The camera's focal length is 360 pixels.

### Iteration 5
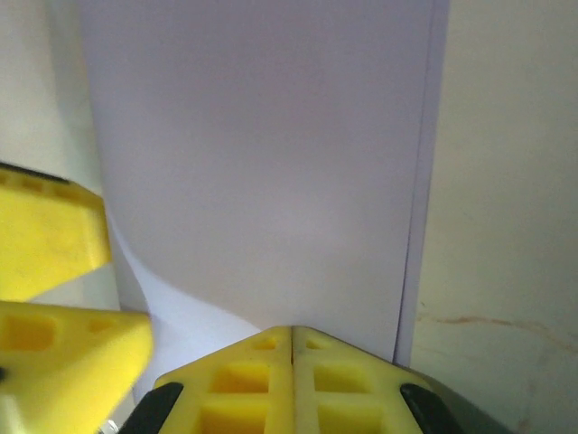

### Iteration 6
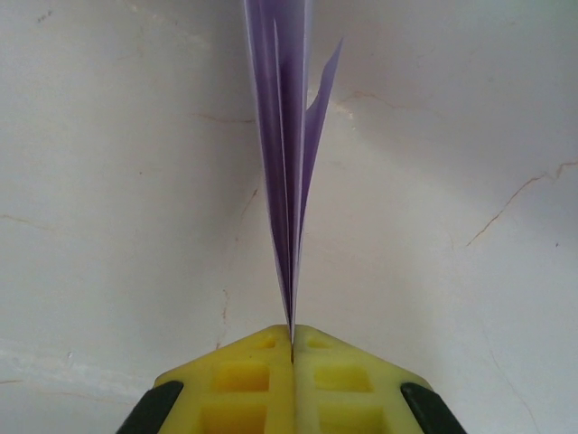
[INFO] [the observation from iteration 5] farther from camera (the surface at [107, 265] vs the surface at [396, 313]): The surface at [107, 265]
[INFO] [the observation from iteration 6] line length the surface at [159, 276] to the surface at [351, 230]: 9 cm
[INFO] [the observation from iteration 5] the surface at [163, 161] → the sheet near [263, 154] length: 5 cm
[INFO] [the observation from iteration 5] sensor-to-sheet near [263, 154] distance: 9 cm
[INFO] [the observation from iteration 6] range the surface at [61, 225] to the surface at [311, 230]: 11 cm
